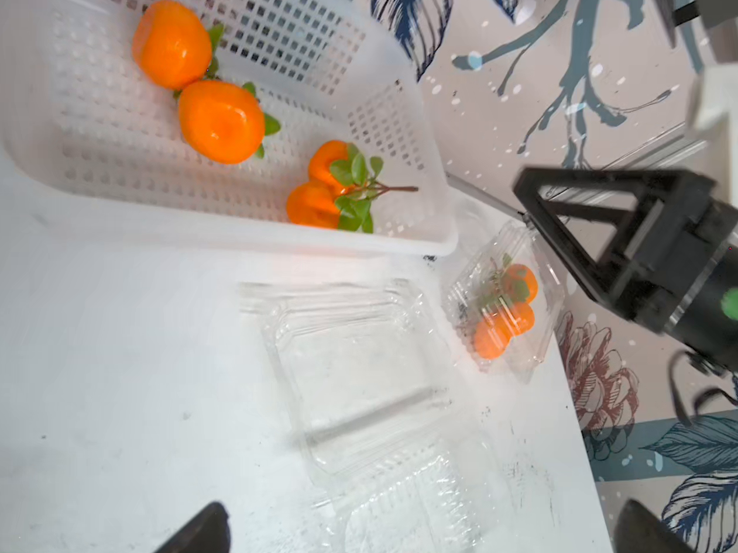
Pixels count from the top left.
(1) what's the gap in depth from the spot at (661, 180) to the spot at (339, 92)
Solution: 335 mm
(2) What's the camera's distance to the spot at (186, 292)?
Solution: 326 mm
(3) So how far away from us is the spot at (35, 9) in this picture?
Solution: 324 mm
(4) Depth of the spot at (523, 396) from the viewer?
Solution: 571 mm
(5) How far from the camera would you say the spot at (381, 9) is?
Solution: 445 mm
